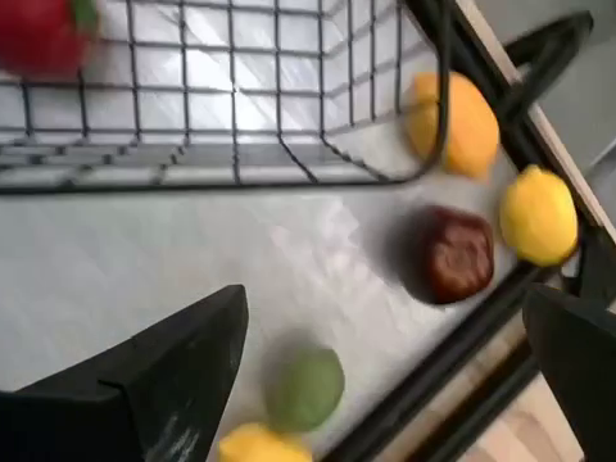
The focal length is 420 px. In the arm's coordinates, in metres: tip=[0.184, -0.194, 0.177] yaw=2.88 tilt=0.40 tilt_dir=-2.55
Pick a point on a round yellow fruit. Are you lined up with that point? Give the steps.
Round yellow fruit: at (538, 212)
Spot straight below the gripper: (290, 243)
Gap right in the picture ≈ 0.161 m
Gap up in the picture ≈ 0.021 m
Picture right, in the arm's axes = (cos(yaw), sin(yaw)) = (cos(2.88), sin(2.88)) = (-0.966, 0.259)
Picture up, in the arm's axes = (-sin(yaw), cos(yaw)) = (-0.259, -0.966)
Move = gap right × picture right + gap up × picture up = 0.161 × (-0.966, 0.259) + 0.021 × (-0.259, -0.966) = (-0.161, 0.021) m
Goal = tip + move = (0.184, -0.194) + (-0.161, 0.021) = (0.023, -0.173) m
Length of the move = √((-0.161)² + 0.021²) = 0.162 m
Lined up (within 0.02 m)? 0.162 ≥ 0.02, so no
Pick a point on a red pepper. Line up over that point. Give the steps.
Red pepper: at (30, 36)
Spot straight below the gripper: (290, 243)
Gap right in the picture ≈ -0.123 m
Gap up in the picture ≈ 0.101 m
Picture right, in the arm's axes = (cos(yaw), sin(yaw)) = (cos(2.88), sin(2.88)) = (-0.966, 0.259)
Picture up, in the arm's axes = (-sin(yaw), cos(yaw)) = (-0.259, -0.966)
Move = gap right × picture right + gap up × picture up = -0.123 × (-0.966, 0.259) + 0.101 × (-0.259, -0.966) = (0.093, -0.129) m
Goal = tip + move = (0.184, -0.194) + (0.093, -0.129) = (0.277, -0.323) m
Length of the move = √(0.093² + (-0.129)²) = 0.159 m
Lined up to begin with (within 0.02 m)? 0.159 ≥ 0.02, so no
